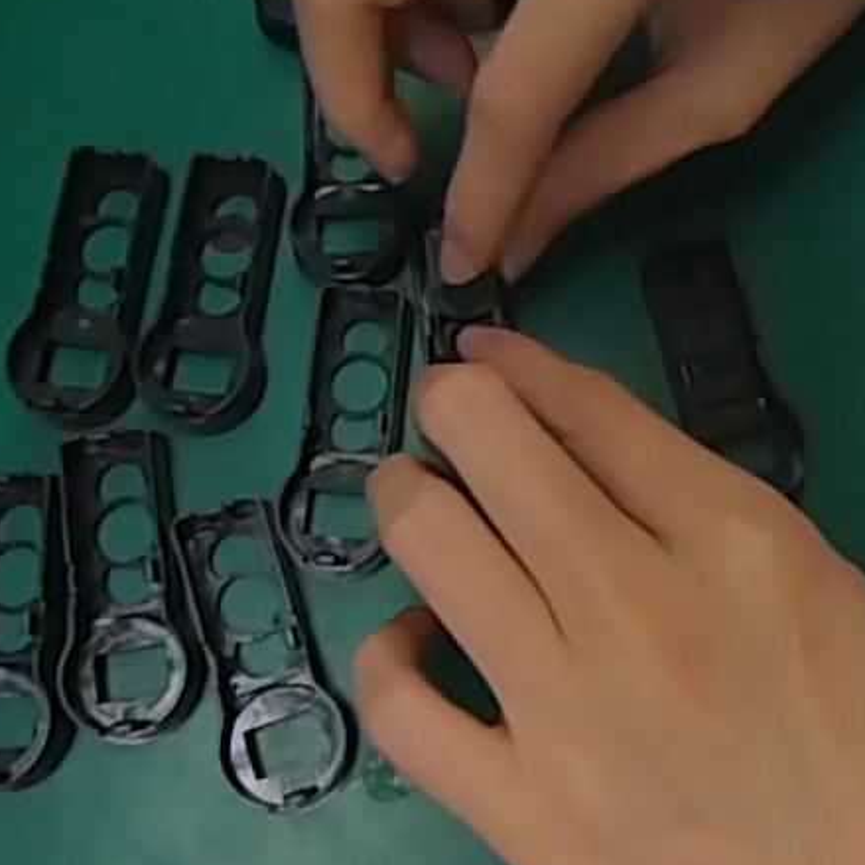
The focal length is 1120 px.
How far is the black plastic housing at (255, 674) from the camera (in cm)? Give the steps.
Edge pixels: (237, 501), (300, 810)
Real span ≈ 5.7 cm
Apparent span = sqrt((300 - 237)^2 + (810 - 501)^2) = 315 px
Distance from the camera = focal length * real span / apparent span = 1120 * 5.7 / 315 = 20.3 cm
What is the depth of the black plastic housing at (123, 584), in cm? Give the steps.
Edge pixels: (133, 427), (133, 743)
Real span ≈ 5.7 cm
Apparent span = 743 - 427 = 316 px
Distance from the camera = focal length * real span / apparent span = 1120 * 5.7 / 316 = 20.2 cm
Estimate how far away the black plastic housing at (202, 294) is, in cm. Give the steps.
Edge pixels: (225, 156), (193, 433)
Real span ≈ 5.5 cm
Apparent span = sqrt((225 - 193)^2 + (433 - 156)^2) = 279 px
Distance from the camera = focal length * real span / apparent span = 1120 * 5.5 / 279 = 22.1 cm
